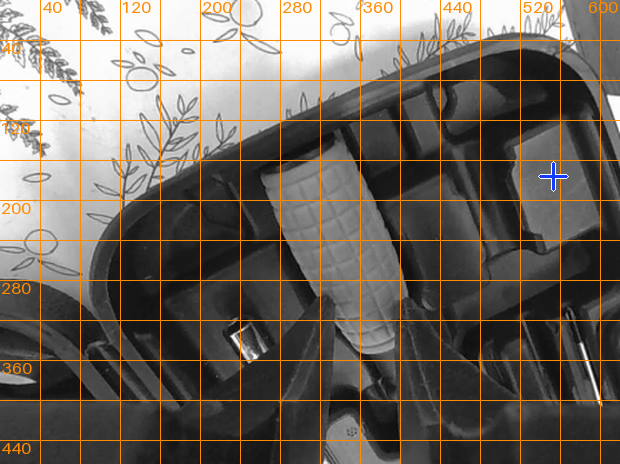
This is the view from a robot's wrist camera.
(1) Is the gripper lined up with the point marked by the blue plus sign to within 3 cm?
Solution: No.
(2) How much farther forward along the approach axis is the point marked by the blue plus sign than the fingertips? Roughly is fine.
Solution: That'd be 3 cm.
